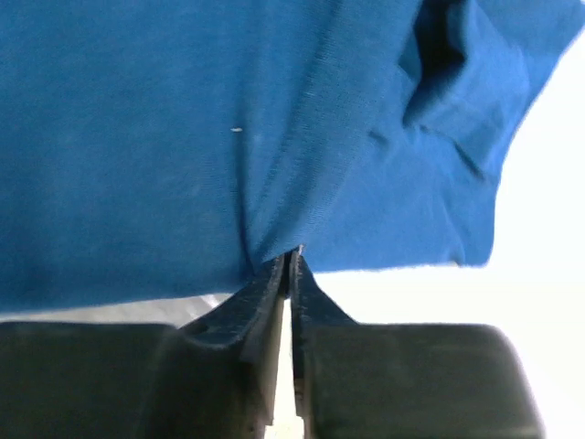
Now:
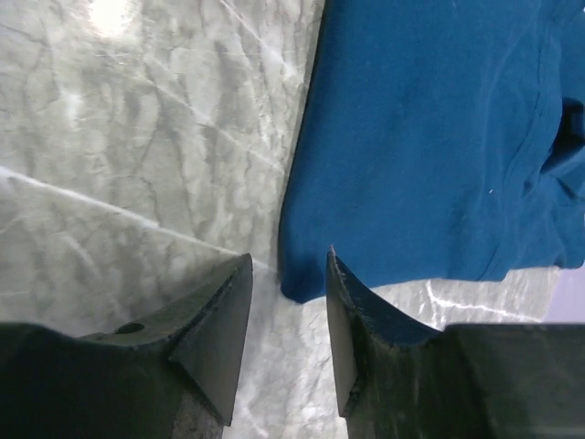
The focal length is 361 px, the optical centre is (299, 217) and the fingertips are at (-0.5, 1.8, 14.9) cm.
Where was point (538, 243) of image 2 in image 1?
[414, 234]
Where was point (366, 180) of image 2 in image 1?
out of view
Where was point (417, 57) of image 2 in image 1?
out of view
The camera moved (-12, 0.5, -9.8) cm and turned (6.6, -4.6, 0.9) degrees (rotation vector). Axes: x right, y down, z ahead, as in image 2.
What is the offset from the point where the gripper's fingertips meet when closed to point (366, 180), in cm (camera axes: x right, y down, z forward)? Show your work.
Match in image 1: out of view, so can't triangulate
Depth ≈ 16.6 cm
Right of the camera = (x - centre x) * depth / focal length = (366 - 299) * 16.6 / 361 = 3.1 cm
Down from the camera = (y - centre y) * depth / focal length = (180 - 217) * 16.6 / 361 = -1.7 cm
From the fingertips = (right, down, depth) - fingertips = (3.1, -1.7, 16.6) - (-0.5, 1.8, 14.9) = (3.6, -3.5, 1.7) cm
Is that point where the fingertips would close? no
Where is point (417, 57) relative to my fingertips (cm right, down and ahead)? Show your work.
Match in image 1: out of view, so can't triangulate
Depth ≈ 15.9 cm
Right of the camera ≈ 5.2 cm
Down from the camera ≈ -7.2 cm
From the fingertips = (right, down, depth) - fingertips = (5.2, -7.2, 15.9) - (-0.5, 1.8, 14.9) = (5.7, -9.0, 1.0) cm
Is that point where the fingertips would close? no
